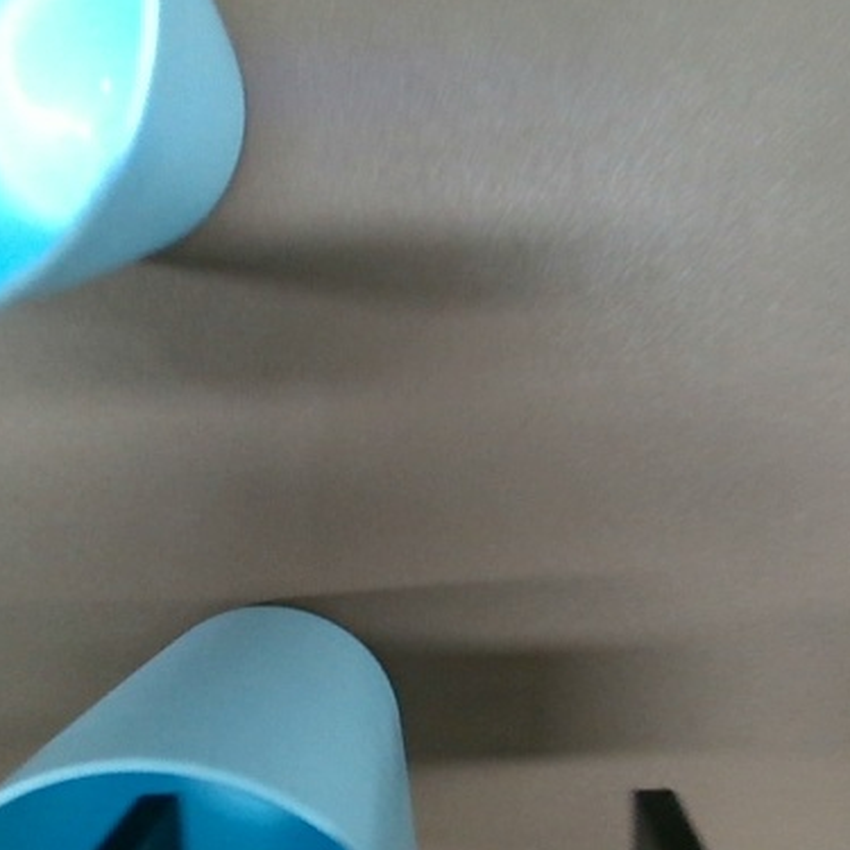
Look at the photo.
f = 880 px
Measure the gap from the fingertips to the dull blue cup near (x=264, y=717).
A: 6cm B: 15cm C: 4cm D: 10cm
C
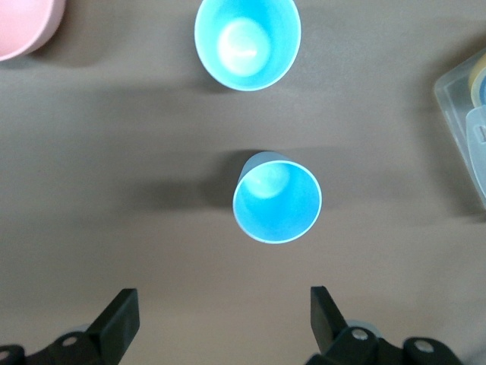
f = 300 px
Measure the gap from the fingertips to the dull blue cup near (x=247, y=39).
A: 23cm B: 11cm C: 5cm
A
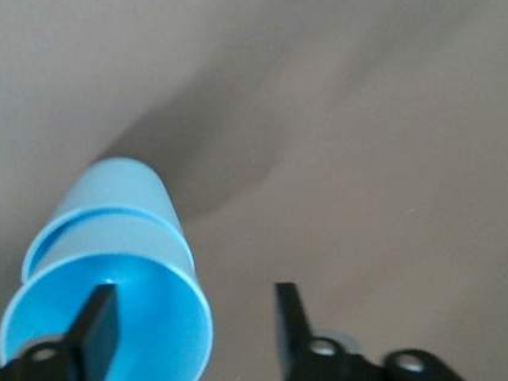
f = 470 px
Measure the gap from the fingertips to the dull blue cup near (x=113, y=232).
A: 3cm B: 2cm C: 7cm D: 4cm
D
